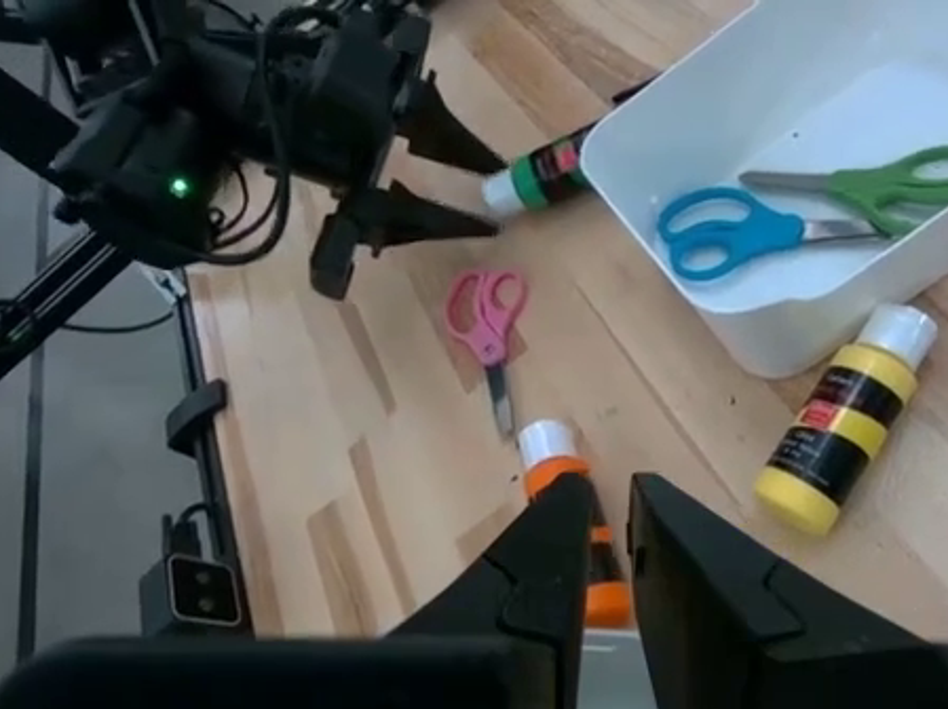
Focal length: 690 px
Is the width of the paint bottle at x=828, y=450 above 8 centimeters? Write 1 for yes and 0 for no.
0

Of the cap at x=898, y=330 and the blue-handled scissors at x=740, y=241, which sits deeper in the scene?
the blue-handled scissors

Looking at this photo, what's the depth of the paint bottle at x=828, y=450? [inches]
10.6 inches

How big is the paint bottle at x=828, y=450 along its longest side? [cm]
10.2 centimeters

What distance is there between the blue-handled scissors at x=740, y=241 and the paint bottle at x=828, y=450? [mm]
130 millimeters

